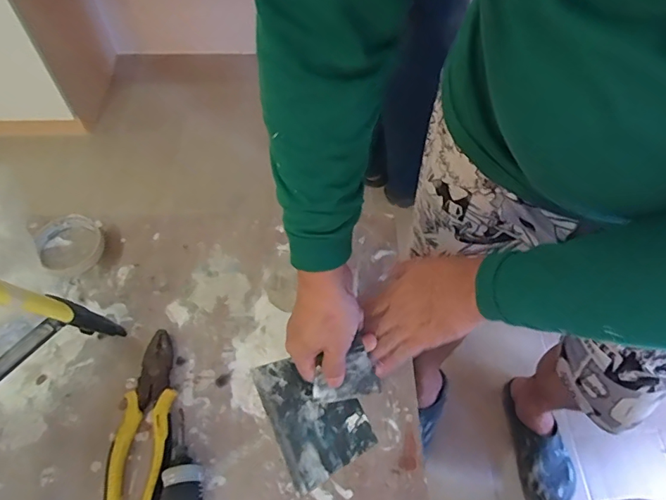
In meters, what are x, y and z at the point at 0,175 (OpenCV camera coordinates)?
(-0.967, -0.216, 1.392)

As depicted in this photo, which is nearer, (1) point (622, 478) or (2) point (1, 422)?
(2) point (1, 422)

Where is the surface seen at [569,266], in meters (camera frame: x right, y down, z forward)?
(0.184, 0.013, 0.373)

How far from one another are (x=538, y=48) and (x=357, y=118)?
0.454 ft

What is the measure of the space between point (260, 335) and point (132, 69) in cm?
155.3

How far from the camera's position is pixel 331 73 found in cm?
34.0

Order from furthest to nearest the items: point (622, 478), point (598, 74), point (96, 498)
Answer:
point (622, 478) → point (96, 498) → point (598, 74)

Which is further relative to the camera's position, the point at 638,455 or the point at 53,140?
the point at 53,140

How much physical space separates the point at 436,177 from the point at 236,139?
51.67 inches

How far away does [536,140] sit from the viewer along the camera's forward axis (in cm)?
36.0

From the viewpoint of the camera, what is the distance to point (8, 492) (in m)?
0.476

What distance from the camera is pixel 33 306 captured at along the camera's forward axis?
44.2 cm

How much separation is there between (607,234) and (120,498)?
1.623 ft

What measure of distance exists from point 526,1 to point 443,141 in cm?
25.8

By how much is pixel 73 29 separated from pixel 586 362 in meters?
1.579

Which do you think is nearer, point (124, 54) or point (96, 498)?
point (96, 498)

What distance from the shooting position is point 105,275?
0.615 meters

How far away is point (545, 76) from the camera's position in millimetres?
306

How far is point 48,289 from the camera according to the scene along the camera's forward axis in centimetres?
59.7

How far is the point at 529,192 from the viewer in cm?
48.2

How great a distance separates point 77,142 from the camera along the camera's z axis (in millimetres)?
1537

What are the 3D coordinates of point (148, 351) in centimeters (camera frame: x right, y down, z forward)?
(-20.9, 11.5, 54.3)

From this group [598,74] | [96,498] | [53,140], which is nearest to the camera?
[598,74]
